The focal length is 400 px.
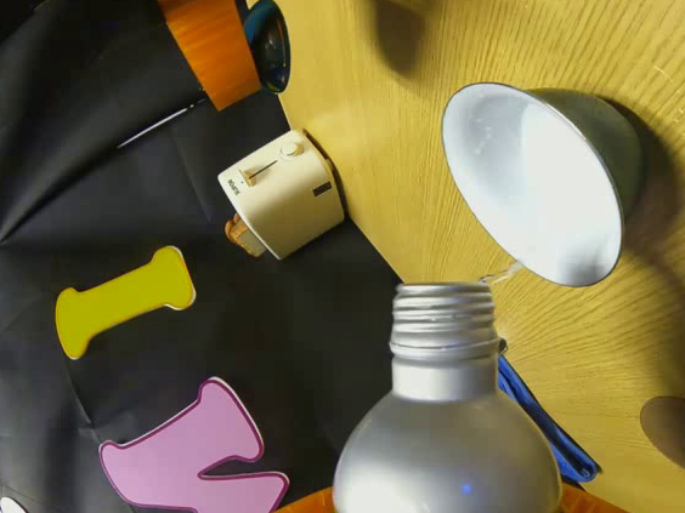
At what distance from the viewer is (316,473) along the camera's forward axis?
32.4 centimetres

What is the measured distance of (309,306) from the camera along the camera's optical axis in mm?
451

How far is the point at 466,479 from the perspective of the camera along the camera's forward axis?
0.065 m

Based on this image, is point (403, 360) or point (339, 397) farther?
point (339, 397)

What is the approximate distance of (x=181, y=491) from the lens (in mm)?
310

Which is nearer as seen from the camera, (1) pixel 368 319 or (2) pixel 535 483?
(2) pixel 535 483

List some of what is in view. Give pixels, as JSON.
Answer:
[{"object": "water bottle", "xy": [448, 496]}, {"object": "teacup", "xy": [539, 182]}]

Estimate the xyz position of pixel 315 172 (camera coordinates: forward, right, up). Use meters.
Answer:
(0.402, -0.032, 0.100)

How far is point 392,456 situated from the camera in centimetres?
7.4

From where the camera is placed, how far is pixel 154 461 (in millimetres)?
332

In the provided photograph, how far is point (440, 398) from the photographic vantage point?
0.079m

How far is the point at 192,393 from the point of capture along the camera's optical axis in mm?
386

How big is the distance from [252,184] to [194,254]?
0.183 metres

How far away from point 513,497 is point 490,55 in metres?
0.158

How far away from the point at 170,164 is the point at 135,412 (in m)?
0.481

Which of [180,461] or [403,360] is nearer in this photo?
[403,360]

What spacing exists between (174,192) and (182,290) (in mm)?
265

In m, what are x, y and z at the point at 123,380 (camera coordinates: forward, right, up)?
(0.400, -0.280, -0.151)
